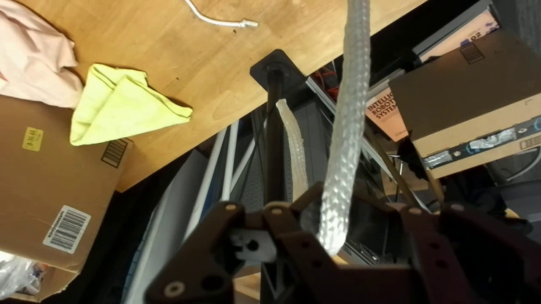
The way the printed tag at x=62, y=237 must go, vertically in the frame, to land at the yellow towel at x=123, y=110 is up.
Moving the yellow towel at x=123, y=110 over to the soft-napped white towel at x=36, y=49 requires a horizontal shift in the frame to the left.
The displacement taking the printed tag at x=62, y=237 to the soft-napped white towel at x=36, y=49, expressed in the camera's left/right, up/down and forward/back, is 0.7 centimeters to the left, 31.4 centimeters up and 5.1 centimeters back.
